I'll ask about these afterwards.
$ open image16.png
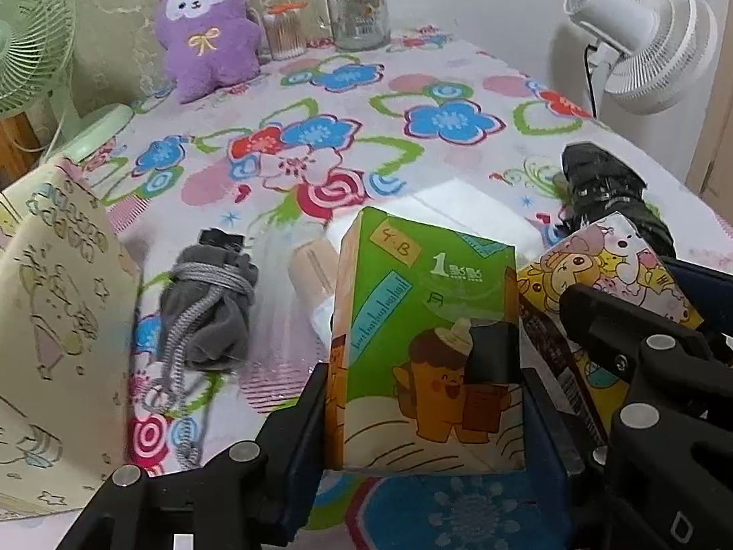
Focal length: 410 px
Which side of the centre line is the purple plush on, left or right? left
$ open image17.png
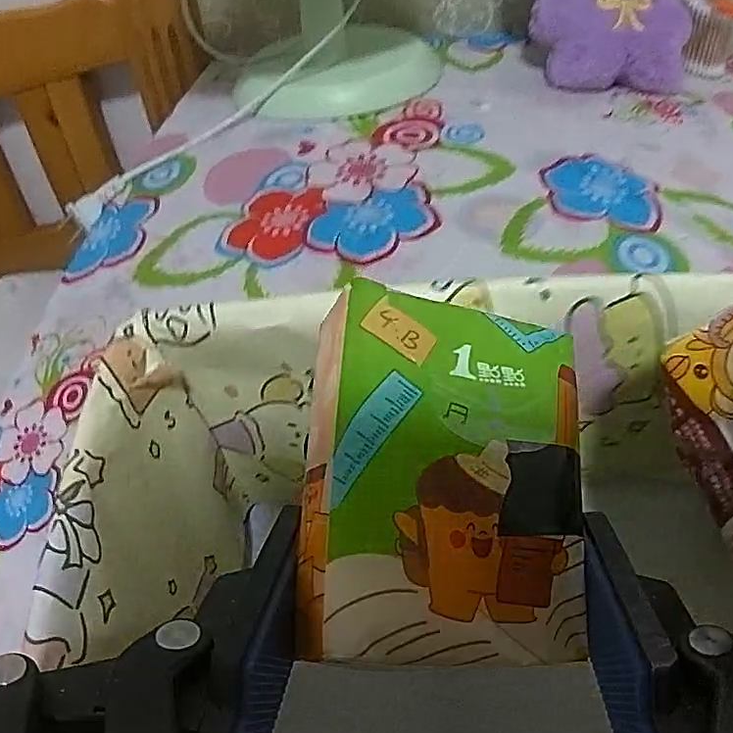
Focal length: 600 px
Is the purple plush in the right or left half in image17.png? right
